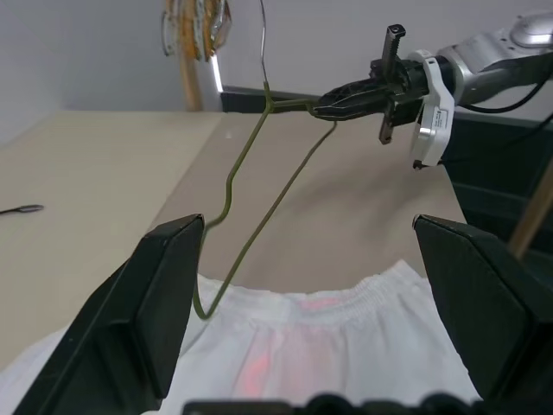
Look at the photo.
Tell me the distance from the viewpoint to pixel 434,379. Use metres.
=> About 0.254 m
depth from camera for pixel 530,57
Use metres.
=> About 0.320 m
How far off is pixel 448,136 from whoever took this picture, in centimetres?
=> About 28.7 cm
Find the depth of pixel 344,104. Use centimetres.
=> About 33.8 cm
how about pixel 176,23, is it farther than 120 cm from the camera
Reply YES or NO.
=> NO
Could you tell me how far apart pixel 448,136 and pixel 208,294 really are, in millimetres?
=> About 261 mm
